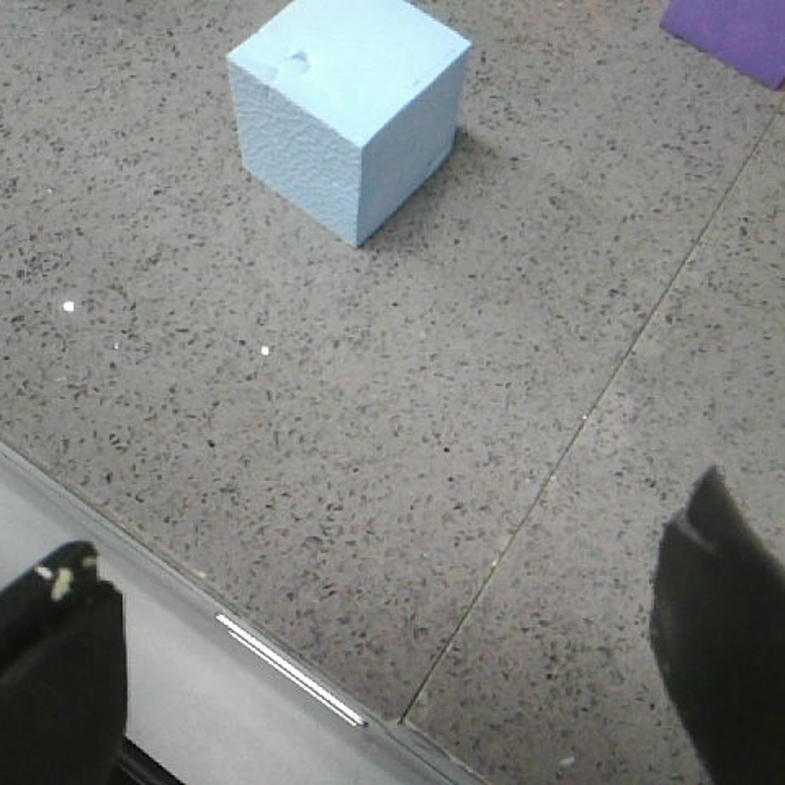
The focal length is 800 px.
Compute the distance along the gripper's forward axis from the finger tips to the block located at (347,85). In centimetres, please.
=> 18.5
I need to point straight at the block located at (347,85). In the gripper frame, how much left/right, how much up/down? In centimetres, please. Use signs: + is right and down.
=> (-1.1, -6.6)
